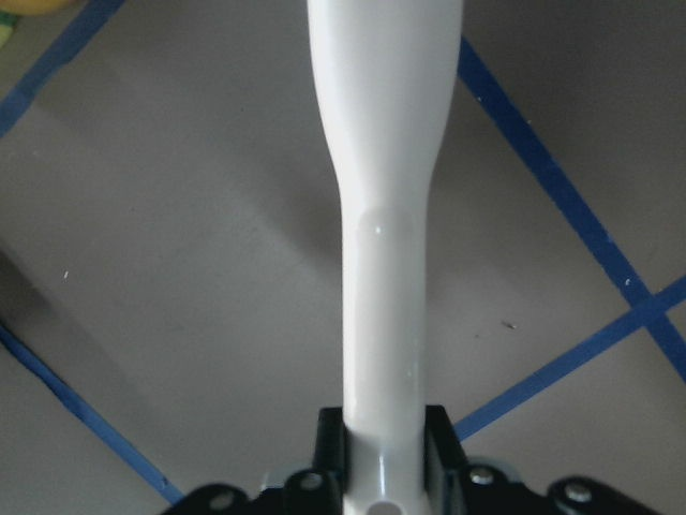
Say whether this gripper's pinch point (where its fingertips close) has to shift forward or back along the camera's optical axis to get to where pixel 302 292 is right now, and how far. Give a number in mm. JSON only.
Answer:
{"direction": "forward", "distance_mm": 60}

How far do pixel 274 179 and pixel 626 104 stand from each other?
5.52 inches

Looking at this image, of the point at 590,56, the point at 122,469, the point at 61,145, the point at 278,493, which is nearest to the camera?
the point at 278,493

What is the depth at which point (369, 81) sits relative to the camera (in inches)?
4.99

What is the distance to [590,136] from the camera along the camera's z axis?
19.3 centimetres

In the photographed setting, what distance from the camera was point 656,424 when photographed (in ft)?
0.740

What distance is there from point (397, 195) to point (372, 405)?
0.057 metres

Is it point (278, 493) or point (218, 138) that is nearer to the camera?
point (278, 493)

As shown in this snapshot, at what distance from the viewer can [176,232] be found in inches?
8.45

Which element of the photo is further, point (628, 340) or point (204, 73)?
point (628, 340)

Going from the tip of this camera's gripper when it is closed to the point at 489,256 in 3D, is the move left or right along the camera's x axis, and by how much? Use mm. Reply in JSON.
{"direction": "right", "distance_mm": 48}

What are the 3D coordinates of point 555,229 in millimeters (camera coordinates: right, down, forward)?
(85, -10, 204)

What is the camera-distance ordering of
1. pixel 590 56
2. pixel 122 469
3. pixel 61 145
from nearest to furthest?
pixel 590 56 → pixel 61 145 → pixel 122 469

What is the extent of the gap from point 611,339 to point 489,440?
72 mm

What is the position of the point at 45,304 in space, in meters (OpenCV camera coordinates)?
(-0.141, 0.023, 0.229)

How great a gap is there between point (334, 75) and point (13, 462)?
0.265 metres

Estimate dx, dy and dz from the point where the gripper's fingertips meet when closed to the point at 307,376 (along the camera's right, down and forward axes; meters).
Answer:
(-0.031, -0.003, 0.072)

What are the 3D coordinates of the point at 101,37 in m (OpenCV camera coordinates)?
(-0.097, -0.085, 0.192)

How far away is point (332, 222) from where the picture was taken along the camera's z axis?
209 millimetres

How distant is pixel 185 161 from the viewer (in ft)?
0.673

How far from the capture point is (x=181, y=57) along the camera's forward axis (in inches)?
7.57

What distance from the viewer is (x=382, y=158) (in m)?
0.129

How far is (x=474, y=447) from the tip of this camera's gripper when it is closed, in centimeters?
9.6

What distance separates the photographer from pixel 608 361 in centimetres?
21.9

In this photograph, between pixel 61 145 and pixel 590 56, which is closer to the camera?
pixel 590 56

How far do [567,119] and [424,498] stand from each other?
0.479ft

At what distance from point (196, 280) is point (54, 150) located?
0.260ft
